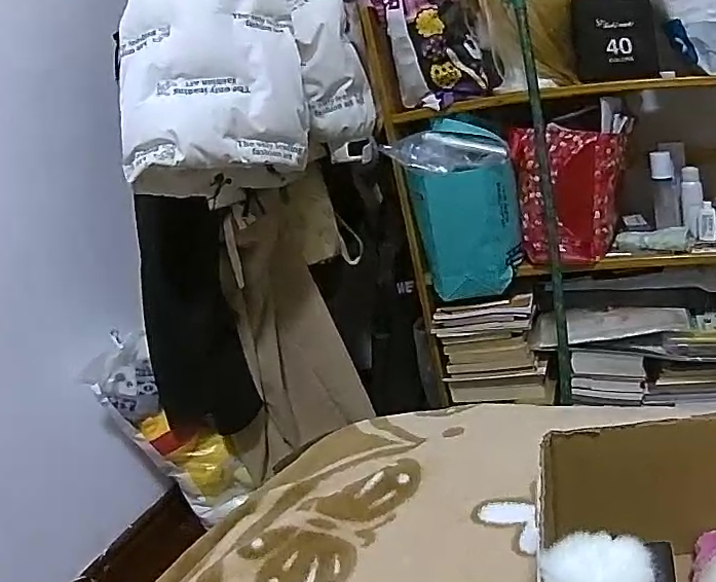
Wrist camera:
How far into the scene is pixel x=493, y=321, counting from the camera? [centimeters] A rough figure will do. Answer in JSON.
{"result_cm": 116}
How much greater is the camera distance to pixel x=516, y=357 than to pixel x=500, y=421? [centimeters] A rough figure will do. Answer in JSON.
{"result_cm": 56}
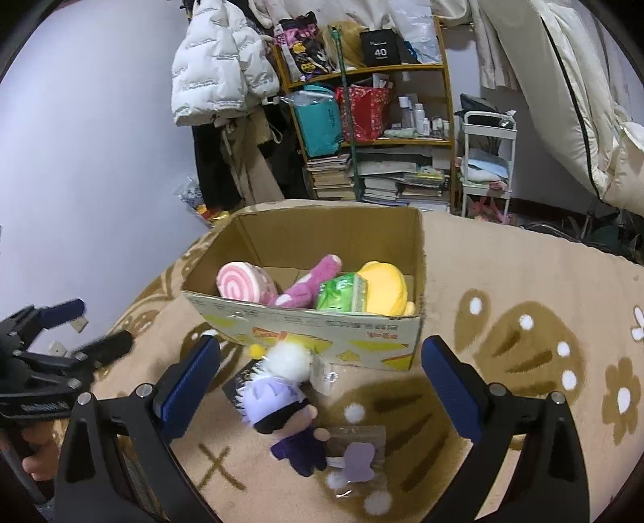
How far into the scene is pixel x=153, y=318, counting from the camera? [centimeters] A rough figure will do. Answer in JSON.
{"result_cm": 39}
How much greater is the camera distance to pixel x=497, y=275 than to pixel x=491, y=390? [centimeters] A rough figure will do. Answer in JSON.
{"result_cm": 23}
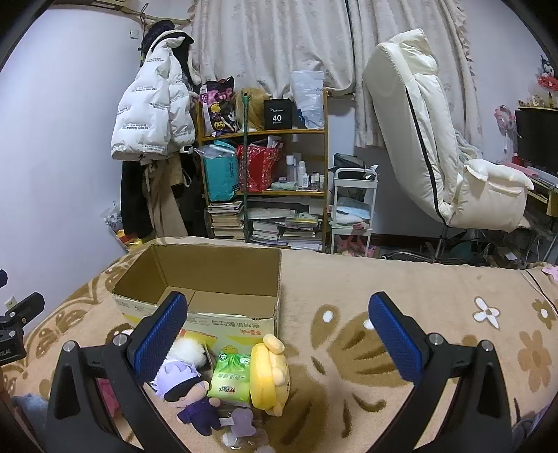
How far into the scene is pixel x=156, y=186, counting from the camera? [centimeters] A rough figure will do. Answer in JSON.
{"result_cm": 106}
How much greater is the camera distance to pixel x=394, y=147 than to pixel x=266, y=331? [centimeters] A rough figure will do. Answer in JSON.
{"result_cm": 58}
